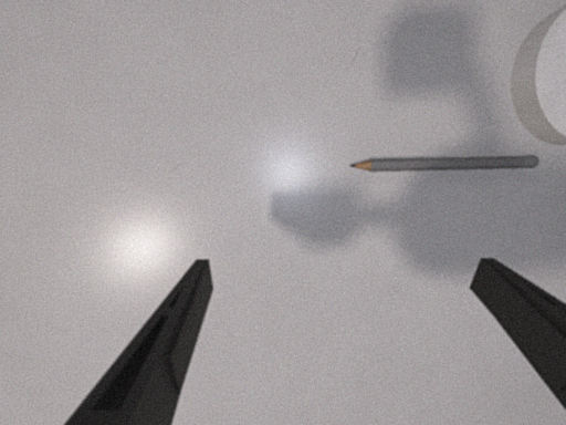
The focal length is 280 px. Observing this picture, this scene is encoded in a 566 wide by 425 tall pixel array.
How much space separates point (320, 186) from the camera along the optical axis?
0.611ft

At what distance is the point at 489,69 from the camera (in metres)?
0.186

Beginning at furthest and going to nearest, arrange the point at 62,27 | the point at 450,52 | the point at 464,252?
the point at 464,252
the point at 450,52
the point at 62,27

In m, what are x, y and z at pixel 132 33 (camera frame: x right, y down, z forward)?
(-0.088, -0.104, 0.162)

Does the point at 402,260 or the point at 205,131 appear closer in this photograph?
the point at 205,131

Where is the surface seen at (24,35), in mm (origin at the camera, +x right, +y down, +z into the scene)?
(-146, -100, 157)

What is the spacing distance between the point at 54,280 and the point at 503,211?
0.310 metres

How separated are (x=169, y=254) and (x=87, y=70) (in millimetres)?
119

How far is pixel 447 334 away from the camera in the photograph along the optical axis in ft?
0.695

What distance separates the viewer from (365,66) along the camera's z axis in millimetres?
178

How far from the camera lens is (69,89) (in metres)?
0.163

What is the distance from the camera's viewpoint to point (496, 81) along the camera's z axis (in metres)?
0.188

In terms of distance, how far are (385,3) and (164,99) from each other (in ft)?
0.489

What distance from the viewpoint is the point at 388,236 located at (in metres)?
0.196

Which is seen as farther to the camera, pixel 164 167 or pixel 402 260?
pixel 402 260

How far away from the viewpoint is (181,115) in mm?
171

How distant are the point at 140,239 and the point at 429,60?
0.220m
